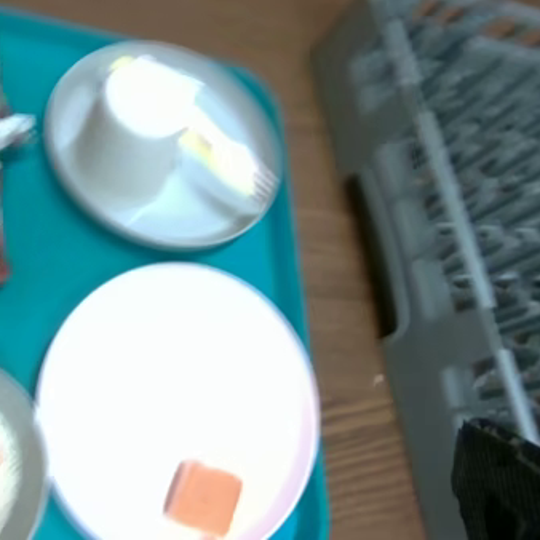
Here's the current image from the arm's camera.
Pulling the white plate at (x=178, y=379) to centre it in the picture: is the trailing edge its right or left side?

Left

Which side of the frame, right or left, is free of the cup?

Right

